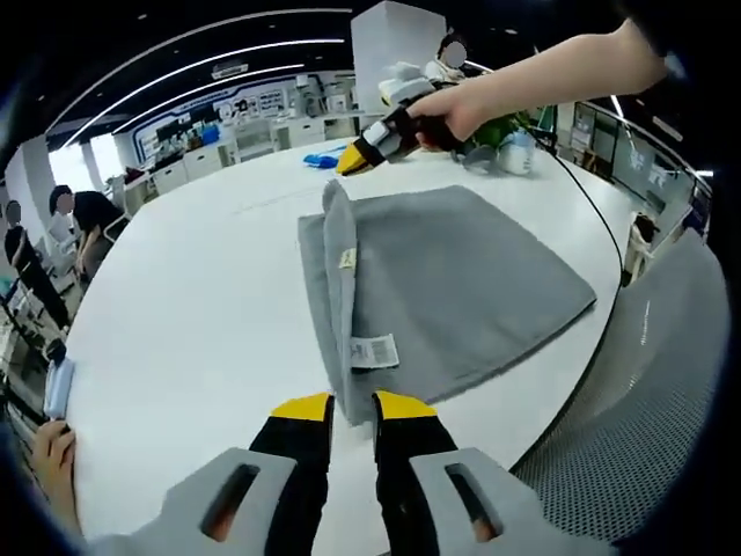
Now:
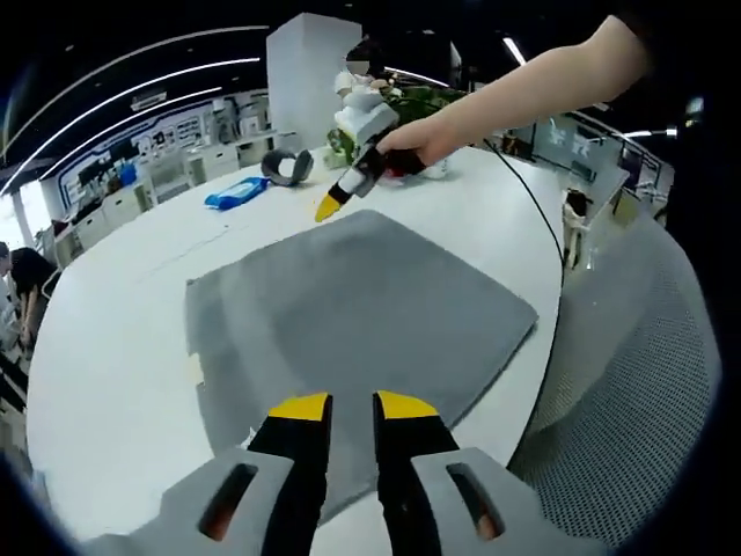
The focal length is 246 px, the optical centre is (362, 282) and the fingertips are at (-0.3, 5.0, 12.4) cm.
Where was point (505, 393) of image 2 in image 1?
[552, 360]
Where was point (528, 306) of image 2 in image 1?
[588, 286]
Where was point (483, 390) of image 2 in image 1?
[528, 352]
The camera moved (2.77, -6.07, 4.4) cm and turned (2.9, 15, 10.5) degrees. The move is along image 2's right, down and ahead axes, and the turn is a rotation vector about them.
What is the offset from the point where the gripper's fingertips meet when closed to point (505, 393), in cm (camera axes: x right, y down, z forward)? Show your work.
Same point in image 1: (552, 360)
Lens distortion: too large to triangulate
Depth by eye ≈ 18.8 cm
Right of the camera ≈ 13.7 cm
Down from the camera ≈ 10.6 cm
From the fingertips = (right, down, depth) - fingertips = (13.7, 10.6, 18.8) - (-0.3, 5.0, 12.4) = (14.0, 5.6, 6.4) cm
Between the fingers? no
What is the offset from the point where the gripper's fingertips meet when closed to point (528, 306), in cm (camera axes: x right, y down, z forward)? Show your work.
Same point in image 1: (588, 286)
Lens distortion: too large to triangulate
Depth by eye ≈ 26.4 cm
Right of the camera ≈ 21.5 cm
Down from the camera ≈ 3.1 cm
From the fingertips = (right, down, depth) - fingertips = (21.5, 3.1, 26.4) - (-0.3, 5.0, 12.4) = (21.8, -1.9, 14.0) cm
Between the fingers? no
